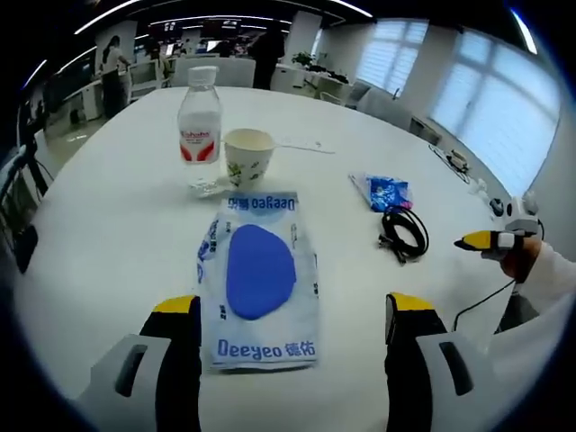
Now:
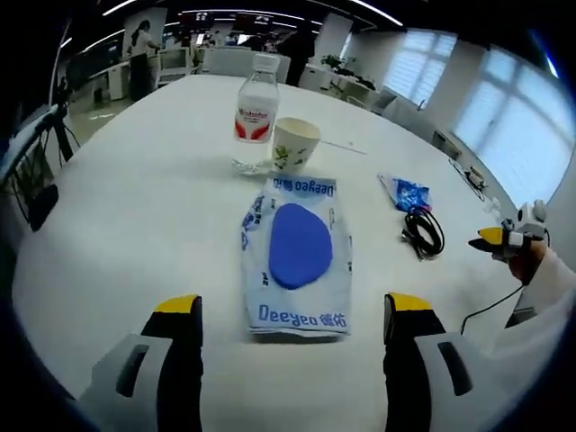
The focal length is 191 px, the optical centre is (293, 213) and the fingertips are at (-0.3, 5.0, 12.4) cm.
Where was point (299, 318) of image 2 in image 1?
[261, 350]
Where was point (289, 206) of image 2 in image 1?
[245, 228]
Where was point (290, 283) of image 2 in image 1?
[249, 314]
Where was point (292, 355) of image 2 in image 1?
[256, 389]
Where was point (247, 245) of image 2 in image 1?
[203, 277]
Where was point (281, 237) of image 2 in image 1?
[238, 263]
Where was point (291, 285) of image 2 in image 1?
[250, 316]
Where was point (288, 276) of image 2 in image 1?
[247, 307]
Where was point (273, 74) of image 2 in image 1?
[212, 86]
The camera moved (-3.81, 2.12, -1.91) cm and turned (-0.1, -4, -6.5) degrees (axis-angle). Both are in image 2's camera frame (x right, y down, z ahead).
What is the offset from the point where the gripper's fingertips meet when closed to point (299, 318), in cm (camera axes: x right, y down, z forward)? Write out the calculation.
Match in image 1: (261, 350)
Lens distortion: too large to triangulate
Depth ~ 15.7 cm
Right of the camera ~ 0.6 cm
Down from the camera ~ 9.6 cm
From the fingertips = (right, down, depth) - fingertips = (0.6, 9.6, 15.7) - (-0.3, 5.0, 12.4) = (0.9, 4.6, 3.3) cm
Between the fingers? no
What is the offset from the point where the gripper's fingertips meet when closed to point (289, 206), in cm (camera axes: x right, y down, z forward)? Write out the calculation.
Match in image 1: (245, 228)
Lens distortion: small
Without the rotation = (245, 228) rotated by (0.1, 4, 6.5) degrees = (258, 223)
Shift in x = 258 - 289 = -31 px
Pixels from centre = 258 - 293 = -35 px
Depth = (focal length * move right - pixels from centre * move ahead) / shift = (191 * (-3.81) - (-35) * (-1.91)) / (-31) = (-727.71 - 66.85) / (-31) = -794.56 / (-31) = 25.6 cm
Right of the camera = (x - centre x) * depth / focal length = (289 - 293) * 25.6 / 191 = -0.5 cm
Down from the camera = (y - centre y) * depth / focal length = (206 - 213) * 25.6 / 191 = -0.9 cm
From the fingertips = (right, down, depth) - fingertips = (-0.5, -0.9, 25.6) - (-0.3, 5.0, 12.4) = (-0.2, -5.9, 13.2) cm
Between the fingers? no
